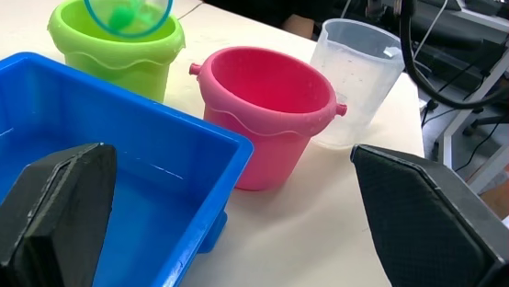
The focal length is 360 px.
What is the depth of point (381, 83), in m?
0.373
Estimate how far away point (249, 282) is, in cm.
27.0
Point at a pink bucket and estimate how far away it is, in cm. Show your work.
Pixel: (263, 94)
Endpoints: (243, 47), (298, 160)
Size in pixels = √((298 - 243)² + (160 - 47)²) = 126 px
Actual size ≈ 11.9 cm
Distance from the camera = focal length × actual size / size in pixels = 360 × 11.9 / 126 = 34.0 cm
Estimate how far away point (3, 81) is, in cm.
26.9
